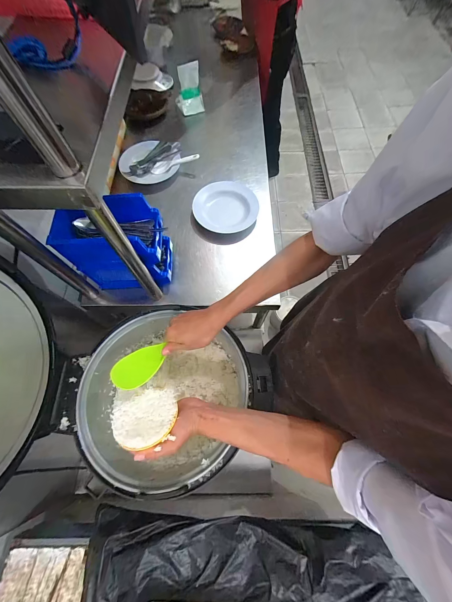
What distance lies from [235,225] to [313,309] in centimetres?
48.5

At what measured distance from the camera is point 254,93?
109.4cm

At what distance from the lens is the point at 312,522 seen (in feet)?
1.72

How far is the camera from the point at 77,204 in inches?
13.20

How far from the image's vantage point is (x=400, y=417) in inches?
7.64

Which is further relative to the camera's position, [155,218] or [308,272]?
[155,218]

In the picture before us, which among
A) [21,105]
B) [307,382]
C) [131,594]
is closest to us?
[21,105]

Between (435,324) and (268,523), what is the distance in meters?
0.56

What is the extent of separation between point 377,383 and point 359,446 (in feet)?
0.53

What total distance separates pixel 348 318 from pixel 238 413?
254 mm

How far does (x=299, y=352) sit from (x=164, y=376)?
0.43m

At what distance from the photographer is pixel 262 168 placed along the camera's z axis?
0.93 meters

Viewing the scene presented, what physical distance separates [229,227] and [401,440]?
0.69 metres

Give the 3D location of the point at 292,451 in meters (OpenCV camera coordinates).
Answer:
(0.103, 0.231, 0.361)

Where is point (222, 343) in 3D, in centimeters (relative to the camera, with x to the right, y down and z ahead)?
(-0.9, 11.1, 61.4)

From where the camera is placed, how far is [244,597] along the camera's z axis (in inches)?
16.94

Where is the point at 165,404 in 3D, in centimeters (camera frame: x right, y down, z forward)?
(-10.5, 17.8, 40.4)

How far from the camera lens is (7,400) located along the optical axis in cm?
34.4

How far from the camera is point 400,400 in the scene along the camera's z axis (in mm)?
192

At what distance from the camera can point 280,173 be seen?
215.2cm

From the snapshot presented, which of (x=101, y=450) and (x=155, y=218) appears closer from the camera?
(x=101, y=450)

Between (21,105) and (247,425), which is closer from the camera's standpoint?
(21,105)

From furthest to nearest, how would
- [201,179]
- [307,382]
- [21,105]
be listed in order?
[201,179]
[307,382]
[21,105]
